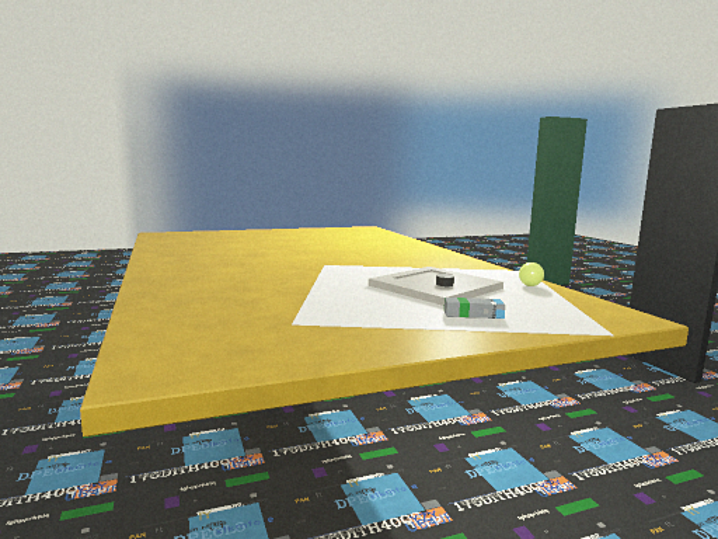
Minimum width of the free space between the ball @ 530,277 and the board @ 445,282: 3.9cm
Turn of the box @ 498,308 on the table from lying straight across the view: 2 degrees
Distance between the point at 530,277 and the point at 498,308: 20.8cm
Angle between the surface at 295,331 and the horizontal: 1 degree
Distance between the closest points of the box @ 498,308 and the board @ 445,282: 2.8cm
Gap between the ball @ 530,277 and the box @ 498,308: 17.7cm
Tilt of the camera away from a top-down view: 78 degrees
